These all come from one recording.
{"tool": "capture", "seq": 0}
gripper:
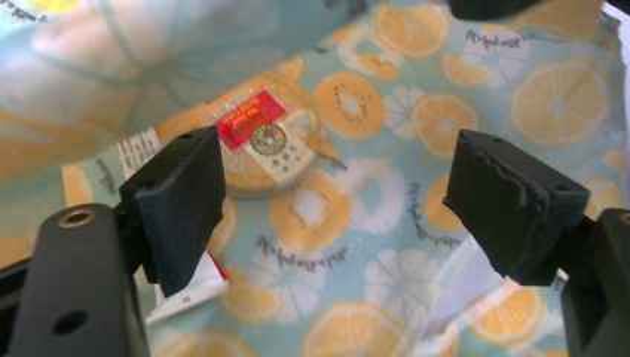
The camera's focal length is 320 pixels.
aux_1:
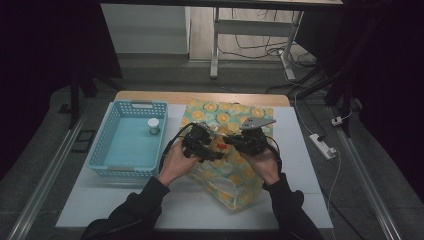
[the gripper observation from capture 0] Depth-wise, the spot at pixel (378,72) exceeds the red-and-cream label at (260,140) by 0.06 m.
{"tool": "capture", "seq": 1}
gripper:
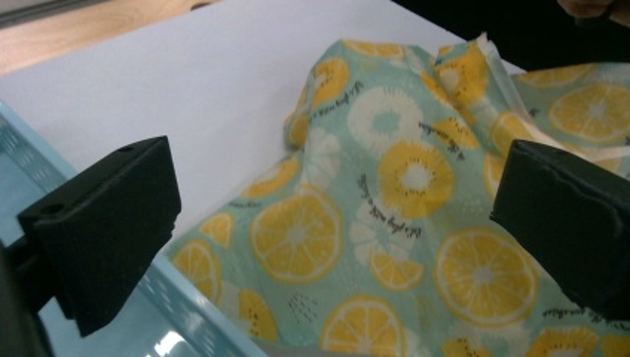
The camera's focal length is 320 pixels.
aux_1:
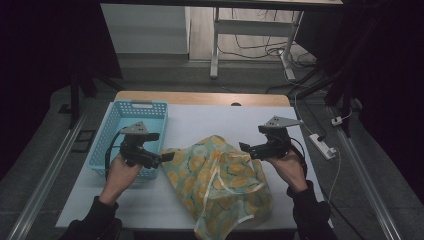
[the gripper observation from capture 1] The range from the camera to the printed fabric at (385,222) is 0.19 m.
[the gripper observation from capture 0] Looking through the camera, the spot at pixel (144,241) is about 0.08 m away.
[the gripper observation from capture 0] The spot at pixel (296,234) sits 0.17 m from the camera.
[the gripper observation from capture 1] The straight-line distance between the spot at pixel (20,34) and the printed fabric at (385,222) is 0.42 m.
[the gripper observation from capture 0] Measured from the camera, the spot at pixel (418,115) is 0.21 m away.
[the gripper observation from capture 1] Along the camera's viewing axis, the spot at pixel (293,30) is 0.42 m out.
